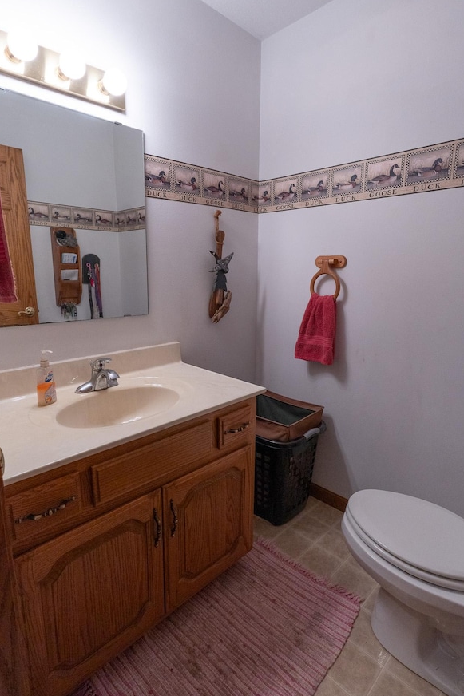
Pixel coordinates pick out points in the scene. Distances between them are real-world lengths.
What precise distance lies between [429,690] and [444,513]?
51 cm

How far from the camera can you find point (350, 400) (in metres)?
1.83

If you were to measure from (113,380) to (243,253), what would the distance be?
1062mm

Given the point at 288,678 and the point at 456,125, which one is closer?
the point at 288,678

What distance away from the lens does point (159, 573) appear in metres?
1.17

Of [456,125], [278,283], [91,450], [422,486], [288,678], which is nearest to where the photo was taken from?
[91,450]

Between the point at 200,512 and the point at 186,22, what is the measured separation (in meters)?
2.01

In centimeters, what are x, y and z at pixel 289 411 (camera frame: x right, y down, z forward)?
(32, 35, 200)

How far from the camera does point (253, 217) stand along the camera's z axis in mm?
2033

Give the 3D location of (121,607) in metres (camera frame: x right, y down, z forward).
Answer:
(-0.33, 0.78, 1.09)

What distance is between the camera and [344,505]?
193 cm

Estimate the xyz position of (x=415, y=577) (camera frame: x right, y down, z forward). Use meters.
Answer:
(0.53, 0.67, 1.06)

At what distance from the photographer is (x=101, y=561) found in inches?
39.8

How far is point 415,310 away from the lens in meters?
1.55

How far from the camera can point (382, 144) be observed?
60.8 inches

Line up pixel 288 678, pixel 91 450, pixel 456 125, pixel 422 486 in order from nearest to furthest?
pixel 91 450, pixel 288 678, pixel 456 125, pixel 422 486

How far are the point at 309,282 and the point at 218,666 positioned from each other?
5.29 ft

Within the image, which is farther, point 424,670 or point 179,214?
point 179,214

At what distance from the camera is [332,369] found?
1883 mm

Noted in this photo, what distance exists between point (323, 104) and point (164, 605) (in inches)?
85.9

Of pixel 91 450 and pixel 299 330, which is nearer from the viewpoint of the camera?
pixel 91 450

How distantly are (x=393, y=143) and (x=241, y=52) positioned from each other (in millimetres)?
931

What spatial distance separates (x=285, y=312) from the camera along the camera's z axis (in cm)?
203
